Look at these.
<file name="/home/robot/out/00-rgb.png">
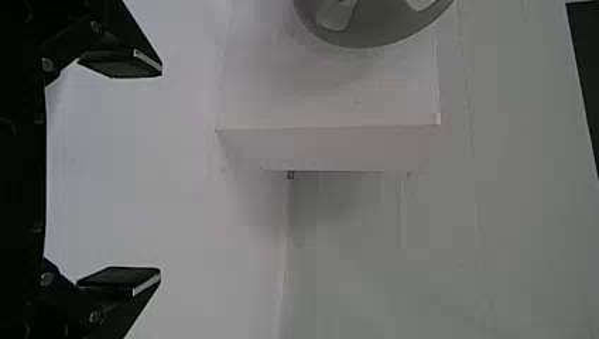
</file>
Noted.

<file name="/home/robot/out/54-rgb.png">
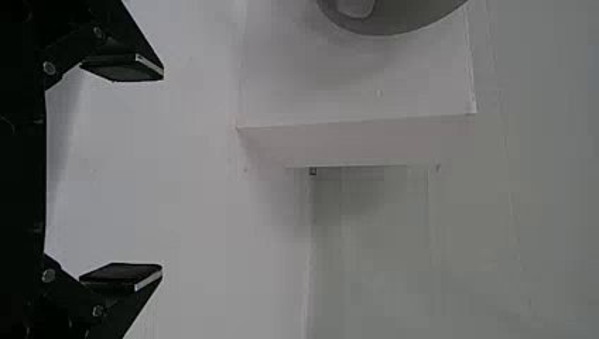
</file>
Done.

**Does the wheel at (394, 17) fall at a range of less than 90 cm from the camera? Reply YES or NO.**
YES

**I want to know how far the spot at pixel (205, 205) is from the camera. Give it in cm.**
47.5 cm

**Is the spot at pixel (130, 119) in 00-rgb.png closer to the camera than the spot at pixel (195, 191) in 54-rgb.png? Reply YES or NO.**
YES

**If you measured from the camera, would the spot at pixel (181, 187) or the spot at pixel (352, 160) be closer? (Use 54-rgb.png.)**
The spot at pixel (181, 187)

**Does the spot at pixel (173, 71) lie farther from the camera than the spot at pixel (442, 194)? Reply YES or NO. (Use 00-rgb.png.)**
NO

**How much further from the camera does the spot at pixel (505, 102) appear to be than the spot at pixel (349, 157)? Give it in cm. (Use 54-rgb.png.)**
28.4 cm

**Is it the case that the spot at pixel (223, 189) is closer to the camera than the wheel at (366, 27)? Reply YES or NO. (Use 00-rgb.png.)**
NO

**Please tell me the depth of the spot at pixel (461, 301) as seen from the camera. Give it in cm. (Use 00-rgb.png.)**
91.4 cm

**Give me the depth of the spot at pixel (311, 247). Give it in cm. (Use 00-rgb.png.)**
103.2 cm

